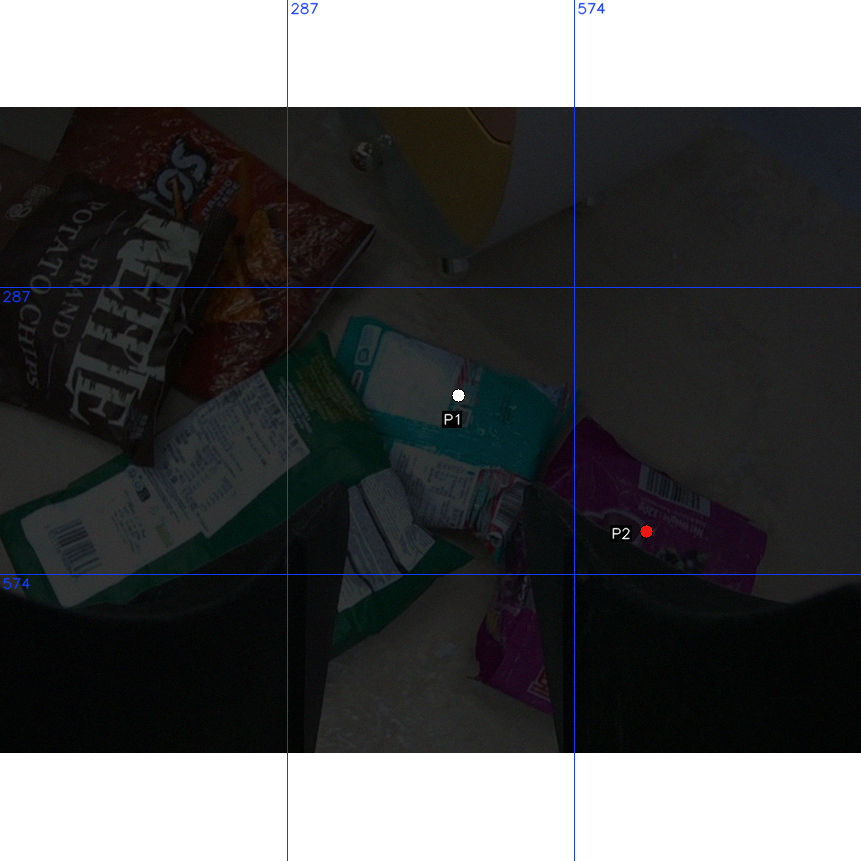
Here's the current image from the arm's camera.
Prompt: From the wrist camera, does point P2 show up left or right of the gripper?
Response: right

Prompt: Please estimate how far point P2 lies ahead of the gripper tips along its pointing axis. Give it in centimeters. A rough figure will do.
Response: 7

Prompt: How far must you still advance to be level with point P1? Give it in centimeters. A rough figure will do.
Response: 16

